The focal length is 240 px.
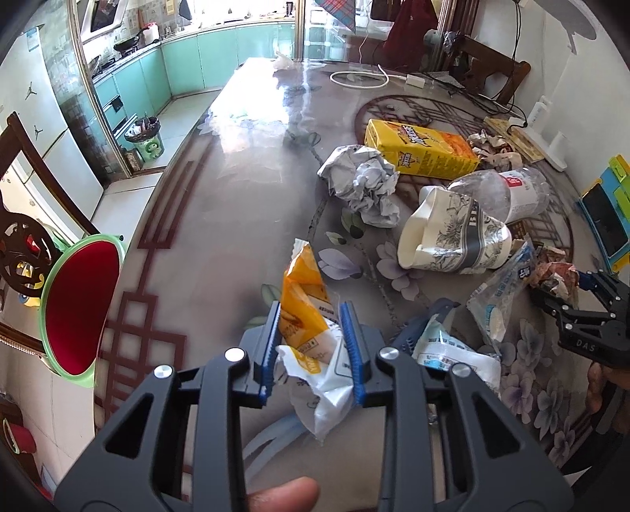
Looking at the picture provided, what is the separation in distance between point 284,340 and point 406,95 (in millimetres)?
505

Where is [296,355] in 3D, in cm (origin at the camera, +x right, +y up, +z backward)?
(-0.7, -4.4, -9.3)

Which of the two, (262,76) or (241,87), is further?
(262,76)

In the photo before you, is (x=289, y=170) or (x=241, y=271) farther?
(x=289, y=170)

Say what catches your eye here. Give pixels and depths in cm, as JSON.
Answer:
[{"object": "orange-and-white snack wrapper", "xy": [311, 339], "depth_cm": 9.8}]

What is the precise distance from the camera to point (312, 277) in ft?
0.388

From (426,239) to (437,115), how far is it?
333 mm

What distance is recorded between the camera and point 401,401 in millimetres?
54

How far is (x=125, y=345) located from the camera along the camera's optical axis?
0.451 ft

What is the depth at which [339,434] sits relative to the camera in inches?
4.78

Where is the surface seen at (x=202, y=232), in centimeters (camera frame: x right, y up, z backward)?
(-9.8, 1.3, -19.8)

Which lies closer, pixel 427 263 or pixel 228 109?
pixel 427 263

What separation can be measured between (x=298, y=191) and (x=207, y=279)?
11.7 centimetres

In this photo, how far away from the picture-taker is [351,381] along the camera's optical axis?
85mm

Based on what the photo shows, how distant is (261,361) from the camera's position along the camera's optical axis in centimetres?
7.6

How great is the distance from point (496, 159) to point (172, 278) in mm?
381

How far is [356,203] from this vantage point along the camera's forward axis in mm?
192

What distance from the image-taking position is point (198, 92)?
2.061 meters
